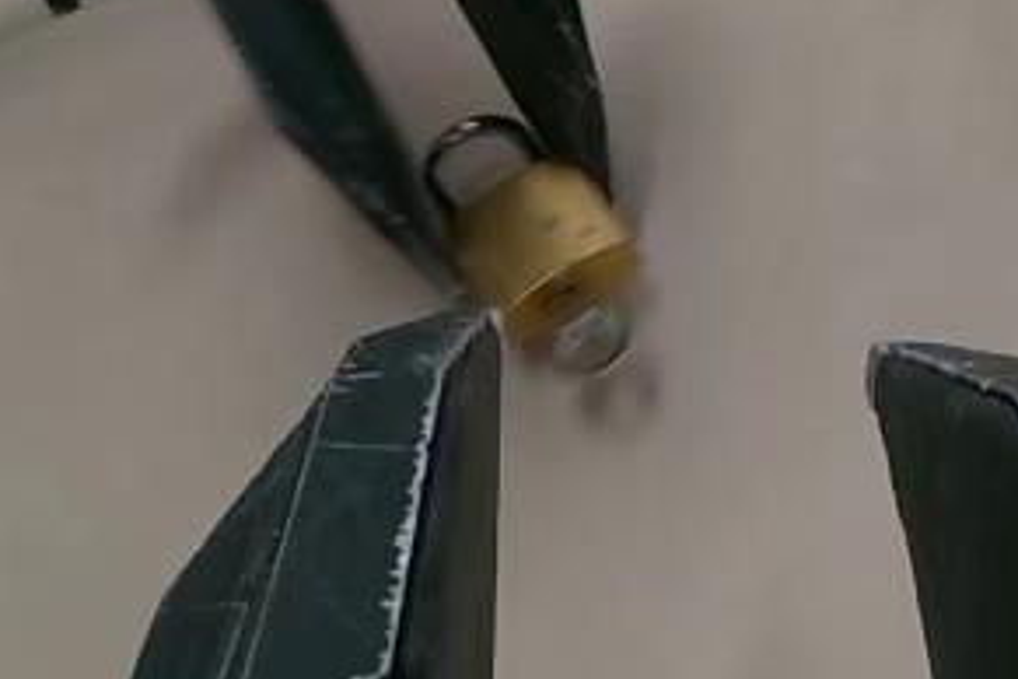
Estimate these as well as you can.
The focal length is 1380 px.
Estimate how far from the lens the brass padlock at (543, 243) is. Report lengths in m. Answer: That's 0.19 m.
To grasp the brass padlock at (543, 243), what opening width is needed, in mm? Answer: 23 mm or so.
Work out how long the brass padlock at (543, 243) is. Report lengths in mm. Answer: About 44 mm, I think.
